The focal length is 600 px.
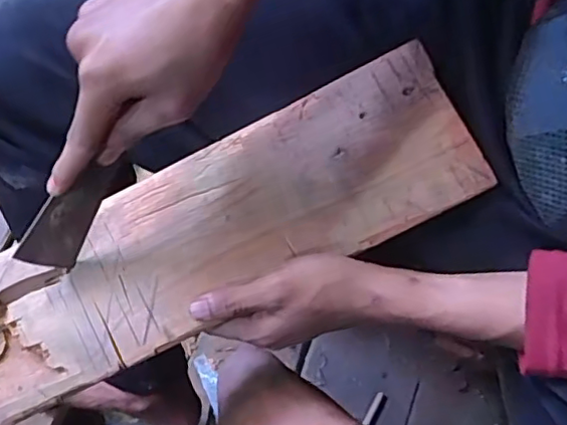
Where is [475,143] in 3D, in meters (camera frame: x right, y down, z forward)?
(0.130, -0.047, 0.462)

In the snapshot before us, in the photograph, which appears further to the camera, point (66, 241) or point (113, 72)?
point (66, 241)

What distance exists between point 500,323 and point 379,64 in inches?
7.81

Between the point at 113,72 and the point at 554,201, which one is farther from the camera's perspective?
the point at 554,201

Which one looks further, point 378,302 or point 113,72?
point 378,302

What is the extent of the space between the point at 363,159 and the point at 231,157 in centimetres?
9.4

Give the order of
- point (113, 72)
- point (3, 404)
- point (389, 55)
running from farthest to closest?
point (389, 55) > point (3, 404) > point (113, 72)

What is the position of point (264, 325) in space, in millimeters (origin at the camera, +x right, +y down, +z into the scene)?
(-14, 78, 417)

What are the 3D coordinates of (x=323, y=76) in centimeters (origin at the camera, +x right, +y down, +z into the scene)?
(2.6, -9.9, 46.5)

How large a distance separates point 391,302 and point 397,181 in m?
0.09

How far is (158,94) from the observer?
329 millimetres

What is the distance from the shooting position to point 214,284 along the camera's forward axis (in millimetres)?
426

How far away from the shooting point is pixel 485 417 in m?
1.11

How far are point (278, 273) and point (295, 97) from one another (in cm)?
13.6

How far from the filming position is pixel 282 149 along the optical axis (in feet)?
1.48

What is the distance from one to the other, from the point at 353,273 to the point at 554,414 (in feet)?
0.46

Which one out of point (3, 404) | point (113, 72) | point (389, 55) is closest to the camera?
point (113, 72)

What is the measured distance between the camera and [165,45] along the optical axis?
31.4 centimetres

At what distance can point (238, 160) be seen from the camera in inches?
17.52

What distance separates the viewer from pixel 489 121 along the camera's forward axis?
465 millimetres

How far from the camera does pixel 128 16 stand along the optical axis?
1.049 ft

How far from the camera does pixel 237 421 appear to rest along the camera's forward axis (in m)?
0.49

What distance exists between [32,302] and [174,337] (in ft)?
0.35
